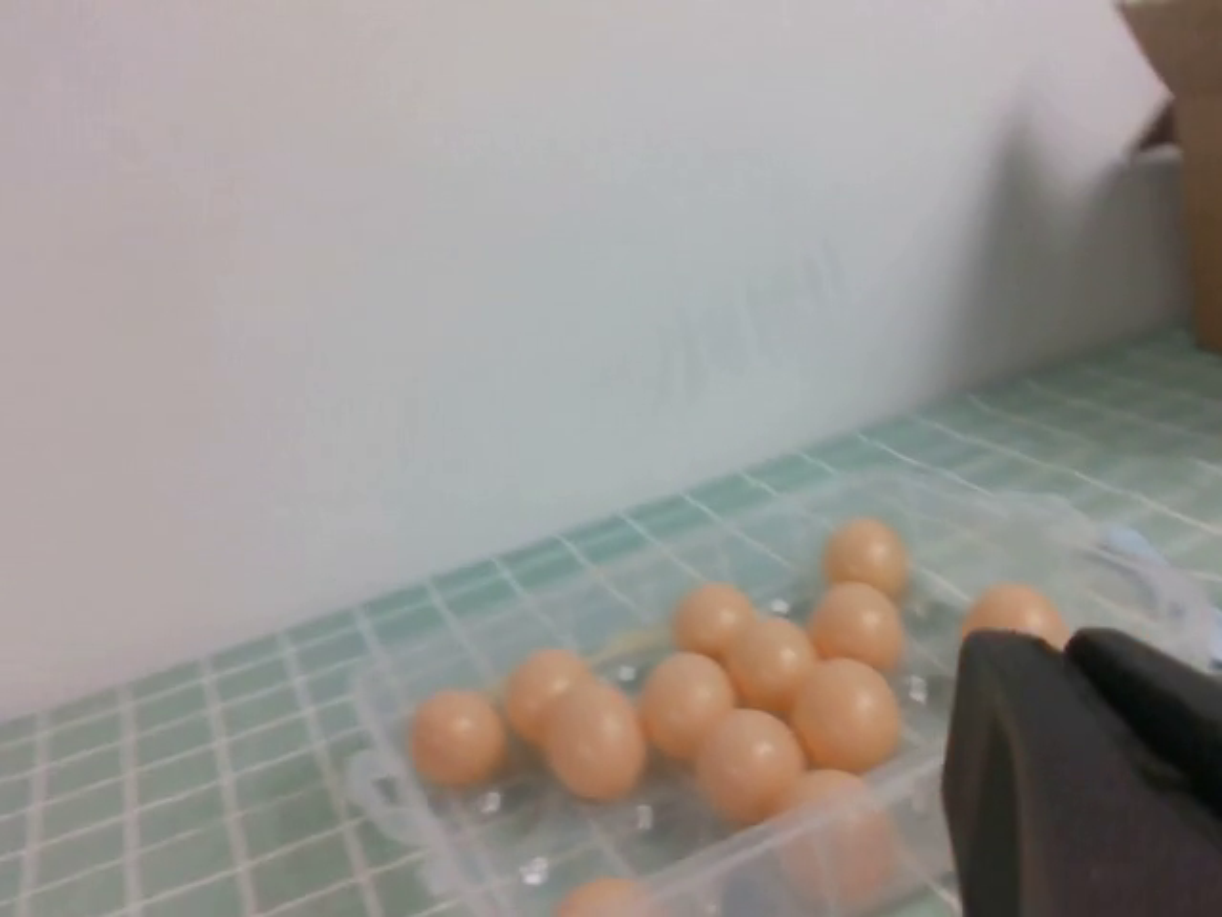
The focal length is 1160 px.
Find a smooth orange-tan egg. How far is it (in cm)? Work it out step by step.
Location: (854, 619)
Edges: (812, 614), (904, 633)
Size in pixels = √((904 - 812)² + (633 - 614)²) = 94 px
Physical size ≈ 4.2 cm
Depth = focal length · physical size / size in pixels = 1160 · 4.2 / 94 = 51.8 cm
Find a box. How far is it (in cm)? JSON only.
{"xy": [1177, 33], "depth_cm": 73.3}
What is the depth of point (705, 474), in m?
0.825
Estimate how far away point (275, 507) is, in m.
0.715
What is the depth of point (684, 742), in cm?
49.6
